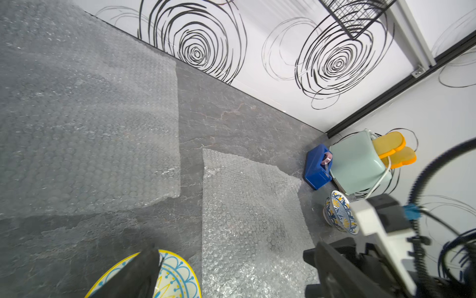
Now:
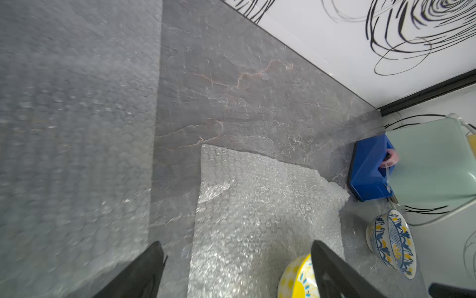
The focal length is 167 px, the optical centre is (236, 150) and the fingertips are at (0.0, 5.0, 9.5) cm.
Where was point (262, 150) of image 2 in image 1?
[239, 153]
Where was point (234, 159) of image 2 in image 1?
[222, 157]
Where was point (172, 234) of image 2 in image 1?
[191, 192]
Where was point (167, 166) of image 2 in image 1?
[186, 158]
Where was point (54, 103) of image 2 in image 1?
[133, 125]
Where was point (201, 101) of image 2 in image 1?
[201, 126]
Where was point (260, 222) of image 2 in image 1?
[242, 191]
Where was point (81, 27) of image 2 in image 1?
[141, 92]
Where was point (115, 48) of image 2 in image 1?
[156, 101]
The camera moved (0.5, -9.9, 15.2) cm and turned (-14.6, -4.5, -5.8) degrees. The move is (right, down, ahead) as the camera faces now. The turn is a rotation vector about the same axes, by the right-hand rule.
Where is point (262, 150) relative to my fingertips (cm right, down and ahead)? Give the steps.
Match in image 1: (239, 153)
Lens distortion: small
Without the rotation = (239, 153) rotated by (14.6, 4.5, 5.8) degrees = (254, 111)
Shift in y = 111 - 150 = -39 px
Pixels from centre = 111 - 150 = -39 px
Depth = (focal length * move down - pixels from centre * move ahead) / shift = (167 * (-9.9) - (-39) * 15.2) / (-39) = (-1653.3 - (-592.8)) / (-39) = -1060.5 / (-39) = 27.2 cm
Right of the camera = (x - centre x) * depth / focal length = (262 - 236) * 27.2 / 167 = 4.2 cm
Down from the camera = (y - centre y) * depth / focal length = (150 - 150) * 27.2 / 167 = 0.0 cm
From the fingertips = (right, down, depth) - fingertips = (4.2, 0.0, 27.2) - (0.0, 5.0, 9.5) = (4.2, -5.0, 17.7) cm
Would the fingertips close on that exact spot? no
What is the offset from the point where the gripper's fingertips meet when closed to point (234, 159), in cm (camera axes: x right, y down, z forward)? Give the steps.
Match in image 1: (222, 157)
Lens distortion: small
Without the rotation = (222, 157) rotated by (14.6, 4.5, 5.8) degrees = (237, 113)
Shift in y = 113 - 159 = -46 px
Pixels from centre = 113 - 150 = -37 px
Depth = (focal length * move down - pixels from centre * move ahead) / shift = (167 * (-9.9) - (-37) * 15.2) / (-46) = (-1653.3 - (-562.4)) / (-46) = -1090.9 / (-46) = 23.7 cm
Right of the camera = (x - centre x) * depth / focal length = (234 - 236) * 23.7 / 167 = -0.3 cm
Down from the camera = (y - centre y) * depth / focal length = (159 - 150) * 23.7 / 167 = 1.3 cm
From the fingertips = (right, down, depth) - fingertips = (-0.3, 1.3, 23.7) - (0.0, 5.0, 9.5) = (-0.3, -3.7, 14.2) cm
Would the fingertips close on that exact spot? no
